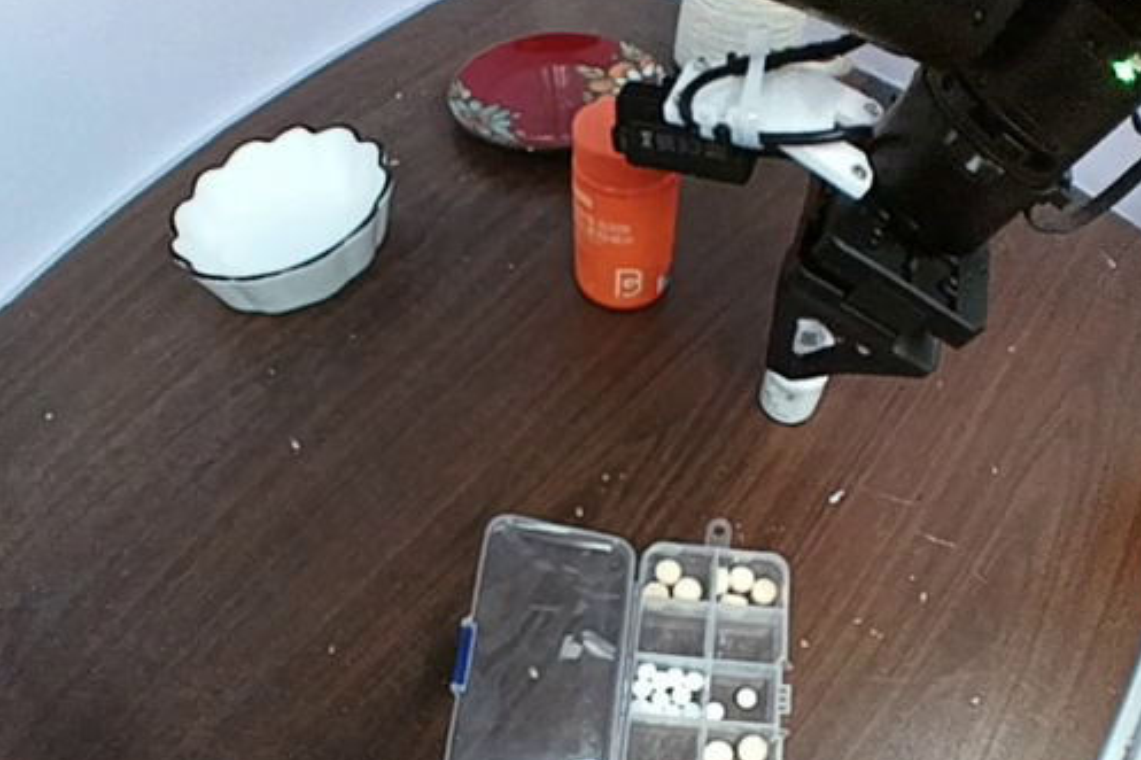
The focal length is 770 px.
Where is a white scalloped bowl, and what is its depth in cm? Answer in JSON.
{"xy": [283, 223], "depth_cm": 44.6}
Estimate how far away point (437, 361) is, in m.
0.41
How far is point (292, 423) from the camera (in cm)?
39.0
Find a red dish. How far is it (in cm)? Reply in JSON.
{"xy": [517, 95], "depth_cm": 50.8}
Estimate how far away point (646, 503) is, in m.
0.36
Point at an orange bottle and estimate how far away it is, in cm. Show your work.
Pixel: (625, 205)
Edge pixels: (575, 204), (676, 204)
Size in pixels = 676 - 575 = 101 px
Physical size ~ 4.9 cm
Depth = focal length * physical size / size in pixels = 770 * 4.9 / 101 = 37.4 cm
